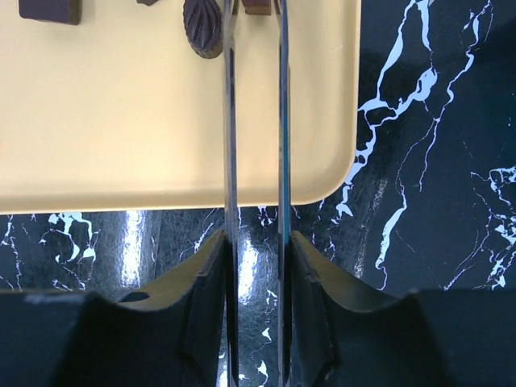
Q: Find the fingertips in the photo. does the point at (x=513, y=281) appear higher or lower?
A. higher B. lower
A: B
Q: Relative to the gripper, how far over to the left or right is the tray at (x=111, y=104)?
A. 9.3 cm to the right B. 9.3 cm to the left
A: B
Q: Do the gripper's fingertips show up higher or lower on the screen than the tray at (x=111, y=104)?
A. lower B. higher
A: A
